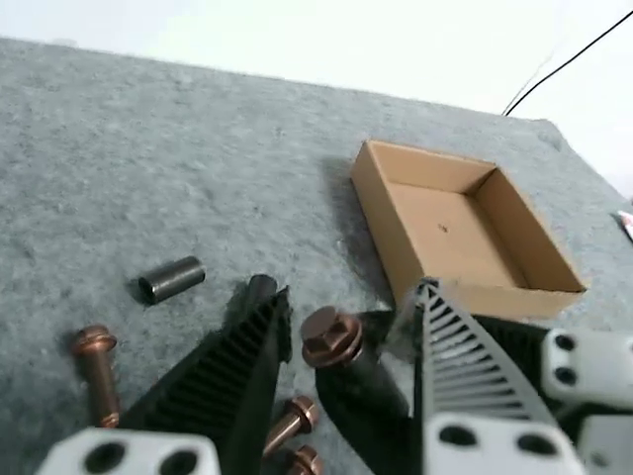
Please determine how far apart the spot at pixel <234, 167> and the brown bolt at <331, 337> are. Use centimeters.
25.3 cm
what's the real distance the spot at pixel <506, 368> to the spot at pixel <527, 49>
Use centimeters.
63.9 cm
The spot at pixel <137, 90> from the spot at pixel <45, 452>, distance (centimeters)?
29.7 cm
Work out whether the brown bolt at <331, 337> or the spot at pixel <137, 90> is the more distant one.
the spot at pixel <137, 90>
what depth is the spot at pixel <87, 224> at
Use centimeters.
27.3 cm
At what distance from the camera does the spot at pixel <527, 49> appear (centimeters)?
60.6 cm
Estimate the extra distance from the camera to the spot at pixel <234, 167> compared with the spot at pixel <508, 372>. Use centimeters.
27.1 cm
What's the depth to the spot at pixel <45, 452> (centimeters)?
18.8 cm
